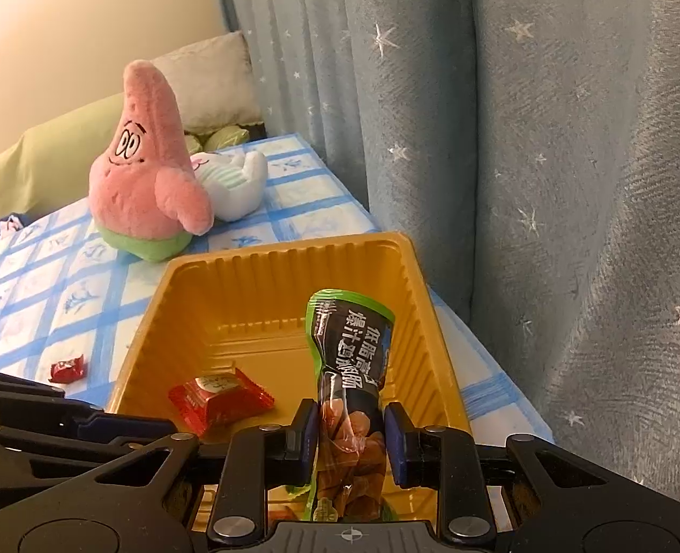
- I want to know how far the spot at x=163, y=98 is from the camera. In mm, please.
- Depth: 395 millimetres.
- Which lies at the greater depth: the spot at x=80, y=256 or the spot at x=426, y=266?
- The spot at x=80, y=256.
- From the camera's point of view, which is nearer: the spot at x=249, y=380 or the spot at x=590, y=375?
- Pretty sure it's the spot at x=590, y=375.
